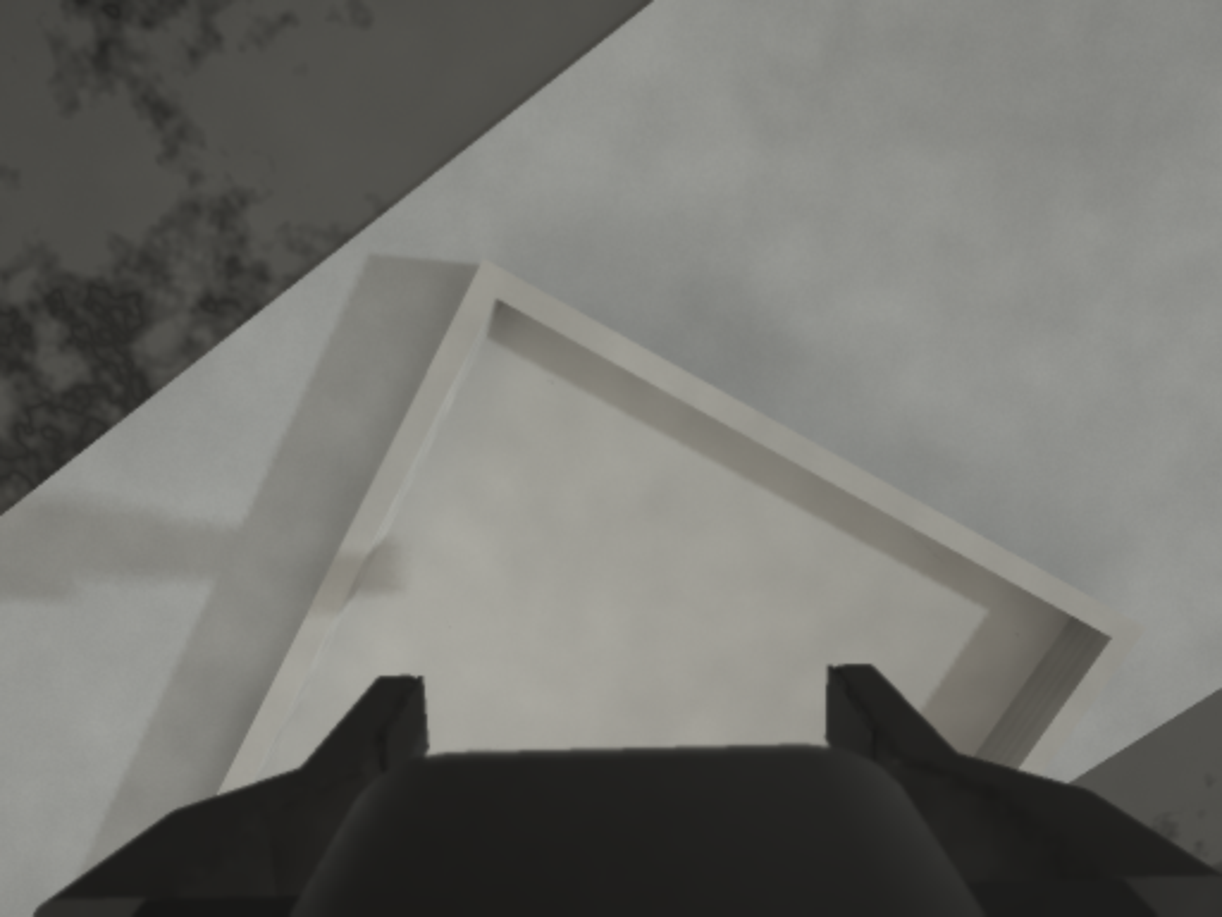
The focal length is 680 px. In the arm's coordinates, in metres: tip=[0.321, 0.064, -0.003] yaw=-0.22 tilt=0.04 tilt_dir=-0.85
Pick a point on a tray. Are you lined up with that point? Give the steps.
Tray: at (657, 571)
Spot straight below the gripper: (615, 590)
Gap right in the picture ≈ 0.011 m
Gap up in the picture ≈ 0.005 m
Picture right, in the arm's axes = (cos(yaw), sin(yaw)) = (cos(-0.22), sin(-0.22)) = (0.976, -0.218)
Picture up, in the arm's axes = (-sin(yaw), cos(yaw)) = (0.218, 0.976)
Move = gap right × picture right + gap up × picture up = 0.011 × (0.976, -0.218) + 0.005 × (0.218, 0.976) = (0.012, 0.002) m
Goal = tip + move = (0.321, 0.064) + (0.012, 0.002) = (0.333, 0.066) m
Length of the move = √(0.012² + 0.002²) = 0.012 m
Lined up (within 0.02 m)? 0.012 < 0.02, so yes
